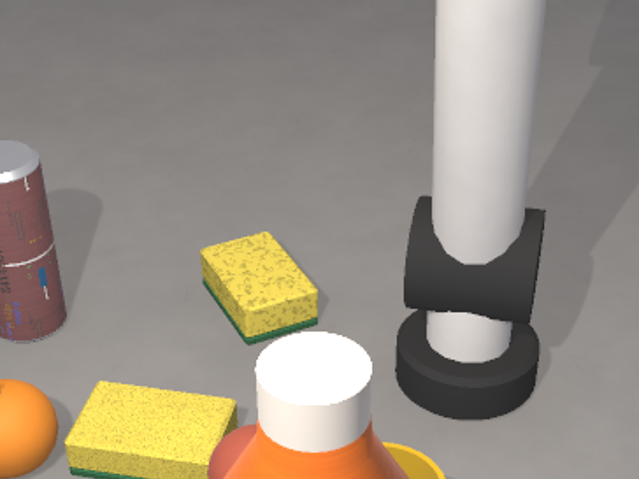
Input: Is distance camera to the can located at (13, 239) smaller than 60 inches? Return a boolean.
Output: True
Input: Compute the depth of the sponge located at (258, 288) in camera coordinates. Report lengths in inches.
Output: 32.0 inches.
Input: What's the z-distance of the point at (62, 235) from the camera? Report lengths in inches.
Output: 36.6 inches.
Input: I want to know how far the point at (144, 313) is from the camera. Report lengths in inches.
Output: 33.2 inches.
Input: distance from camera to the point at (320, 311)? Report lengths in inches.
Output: 33.2 inches.
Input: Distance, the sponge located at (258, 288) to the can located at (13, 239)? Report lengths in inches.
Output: 6.6 inches.
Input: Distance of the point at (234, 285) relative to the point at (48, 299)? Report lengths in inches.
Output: 5.0 inches.
